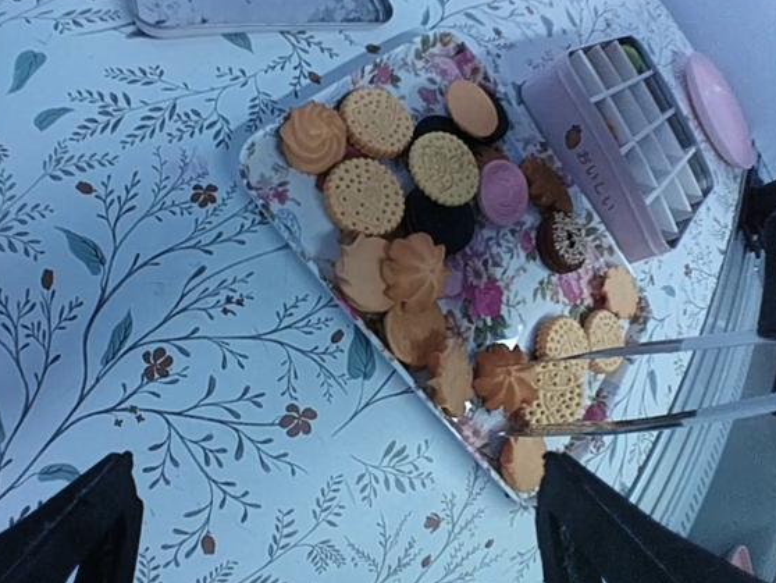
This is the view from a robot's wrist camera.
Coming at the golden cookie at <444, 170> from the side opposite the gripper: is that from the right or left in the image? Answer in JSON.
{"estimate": "right"}
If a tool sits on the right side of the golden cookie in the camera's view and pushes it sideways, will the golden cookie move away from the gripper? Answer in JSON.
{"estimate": "no"}
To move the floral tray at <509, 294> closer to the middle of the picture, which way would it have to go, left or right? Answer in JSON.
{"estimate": "left"}
